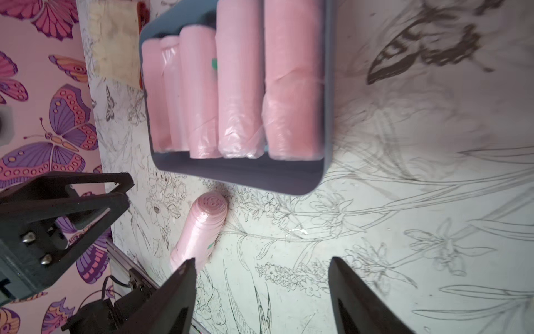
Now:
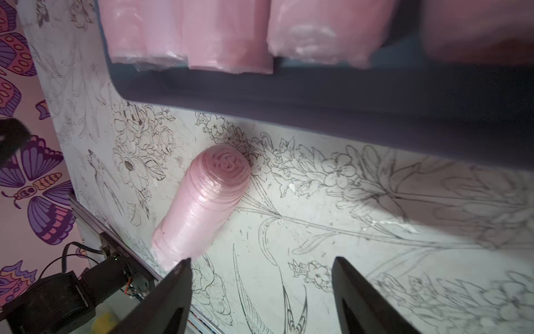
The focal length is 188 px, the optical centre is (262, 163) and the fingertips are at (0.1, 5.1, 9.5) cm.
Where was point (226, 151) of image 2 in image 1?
[212, 195]
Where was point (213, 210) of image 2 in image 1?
[204, 229]
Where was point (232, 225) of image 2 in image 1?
[221, 245]
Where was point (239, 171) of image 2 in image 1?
[218, 206]
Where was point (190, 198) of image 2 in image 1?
[192, 223]
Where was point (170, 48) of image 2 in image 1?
[183, 147]
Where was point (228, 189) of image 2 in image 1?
[211, 216]
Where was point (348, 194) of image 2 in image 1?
[275, 215]
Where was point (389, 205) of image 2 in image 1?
[293, 219]
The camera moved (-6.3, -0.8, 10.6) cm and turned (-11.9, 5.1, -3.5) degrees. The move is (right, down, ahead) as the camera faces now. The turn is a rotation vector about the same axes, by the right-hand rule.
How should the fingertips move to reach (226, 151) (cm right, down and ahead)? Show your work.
Match in image 1: (212, 195)
Lens distortion: small
Without the rotation = (212, 195) rotated by (11.9, -5.1, 3.5) degrees = (194, 152)
Disparity in x = 194 − 226 = -32 px
Pixels from centre = 194 − 262 = -68 px
Depth = (focal length × move right − pixels from centre × move ahead) / disparity = (188 × (-6.3) − (-68) × 10.6) / (-32) = (-1184.4 − (-720.8)) / (-32) = -463.6 / (-32) = 14.5 cm
Right of the camera = (x − centre x) × depth / focal length = (226 − 262) × 14.5 / 188 = -2.8 cm
Down from the camera = (y − centre y) × depth / focal length = (151 − 163) × 14.5 / 188 = -0.9 cm
From the fingertips = (right, down, depth) − fingertips = (-2.8, -0.9, 14.5) − (0.1, 5.1, 9.5) = (-2.9, -6.0, 5.0) cm
Between the fingers? no
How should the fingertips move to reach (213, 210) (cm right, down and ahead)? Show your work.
Match in image 1: (204, 229)
Lens distortion: small
Without the rotation = (204, 229) rotated by (11.9, -5.1, 3.5) degrees = (186, 185)
Disparity in x = 186 − 213 = -27 px
Pixels from centre = 186 − 262 = -76 px
Depth = (focal length × move right − pixels from centre × move ahead) / disparity = (188 × (-6.3) − (-76) × 10.6) / (-27) = (-1184.4 − (-805.6)) / (-27) = -378.8 / (-27) = 14.0 cm
Right of the camera ≈ -3.6 cm
Down from the camera ≈ 3.3 cm
From the fingertips = (right, down, depth) − fingertips = (-3.6, 3.3, 14.0) − (0.1, 5.1, 9.5) = (-3.7, -1.8, 4.5) cm
Between the fingers? no
